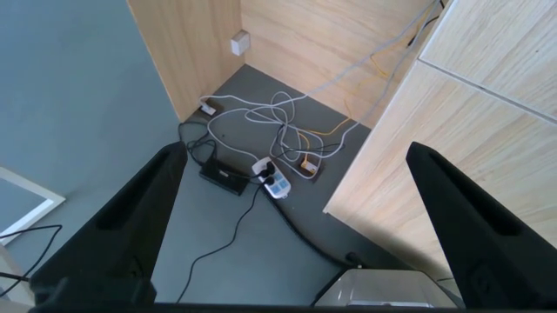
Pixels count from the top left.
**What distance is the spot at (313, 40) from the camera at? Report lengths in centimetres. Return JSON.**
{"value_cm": 104.6}

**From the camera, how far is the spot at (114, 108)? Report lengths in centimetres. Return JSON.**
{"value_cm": 122.8}

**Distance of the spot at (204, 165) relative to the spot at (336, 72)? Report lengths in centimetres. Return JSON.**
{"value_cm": 61.0}

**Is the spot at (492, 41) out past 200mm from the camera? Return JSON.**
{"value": true}

